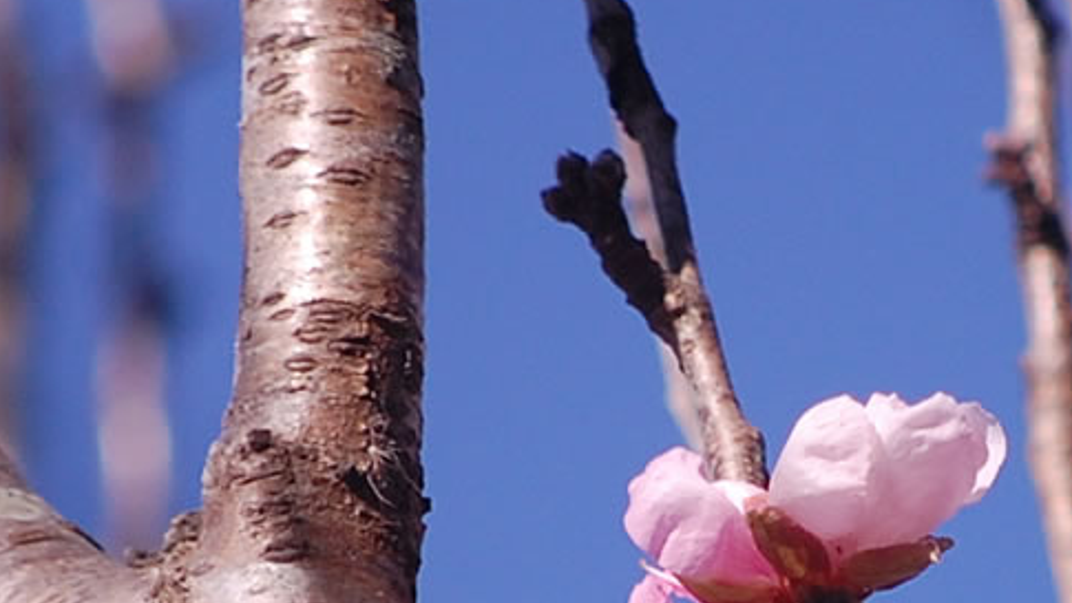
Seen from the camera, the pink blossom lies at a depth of 0.299 metres.
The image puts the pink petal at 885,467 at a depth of 0.305 metres.
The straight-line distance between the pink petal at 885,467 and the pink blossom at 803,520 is 0.011 metres.
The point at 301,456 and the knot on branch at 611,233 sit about 0.033 metres from each other.
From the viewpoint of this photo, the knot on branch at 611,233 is 0.289 metres away.
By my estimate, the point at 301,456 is 0.291 metres from the camera.
